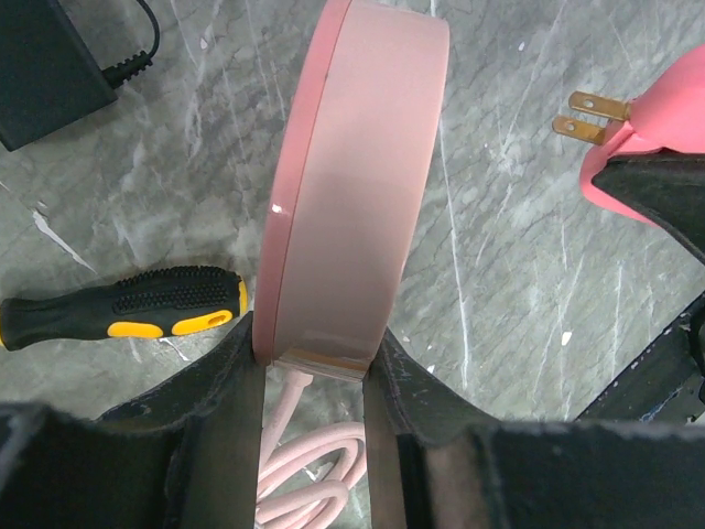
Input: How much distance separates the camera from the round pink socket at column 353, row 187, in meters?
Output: 0.087 m
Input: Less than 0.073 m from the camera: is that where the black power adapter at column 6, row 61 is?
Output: No
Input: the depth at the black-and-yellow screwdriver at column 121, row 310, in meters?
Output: 0.163 m
